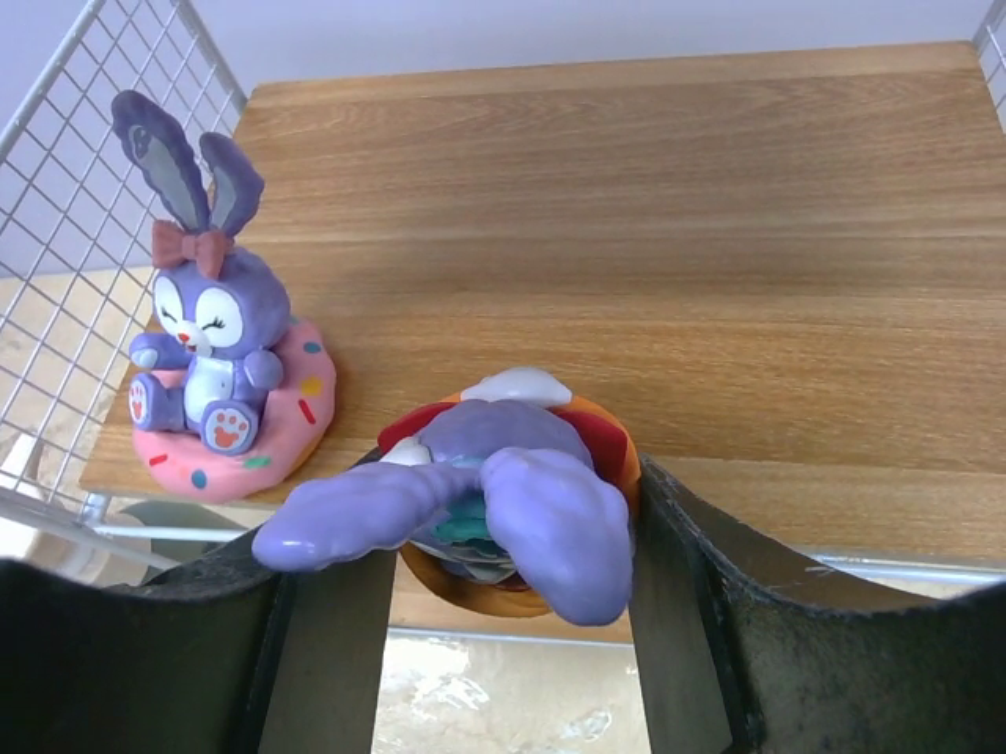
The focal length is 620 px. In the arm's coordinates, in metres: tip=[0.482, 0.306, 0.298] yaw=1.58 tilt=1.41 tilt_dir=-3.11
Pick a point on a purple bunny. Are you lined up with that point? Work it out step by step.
Purple bunny: pixel (222, 305)
Spot straight below the gripper: (581, 636)
Offset right in the image ≈ -0.072 m
Offset up in the image ≈ 0.039 m
Image right, in the arm's axes = (cos(yaw), sin(yaw)) = (cos(1.58), sin(1.58)) = (-0.009, 1.000)
Image up, in the arm's axes = (-sin(yaw), cos(yaw)) = (-1.000, -0.009)
Move = offset right × image right + offset up × image up = -0.072 × (-0.009, 1.000) + 0.039 × (-1.000, -0.009) = (-0.038, -0.072) m
Target = tip + move = (0.482, 0.306) + (-0.038, -0.072) = (0.444, 0.234) m
Distance to move = √((-0.038)² + (-0.072)²) = 0.081 m
Lined up (within 0.02 m)? 0.081 ≥ 0.02, so no
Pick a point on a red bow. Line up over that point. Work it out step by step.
Red bow: pixel (176, 247)
Spot straight below the gripper: (581, 636)
Offset right in the image ≈ -0.081 m
Offset up in the image ≈ 0.050 m
Image right, in the arm's axes = (cos(yaw), sin(yaw)) = (cos(1.58), sin(1.58)) = (-0.009, 1.000)
Image up, in the arm's axes = (-sin(yaw), cos(yaw)) = (-1.000, -0.009)
Move = offset right × image right + offset up × image up = -0.081 × (-0.009, 1.000) + 0.050 × (-1.000, -0.009) = (-0.049, -0.081) m
Target = tip + move = (0.482, 0.306) + (-0.049, -0.081) = (0.433, 0.225) m
Distance to move = √((-0.049)² + (-0.081)²) = 0.095 m
Lined up to begin with (within 0.02 m)? 0.095 ≥ 0.02, so no
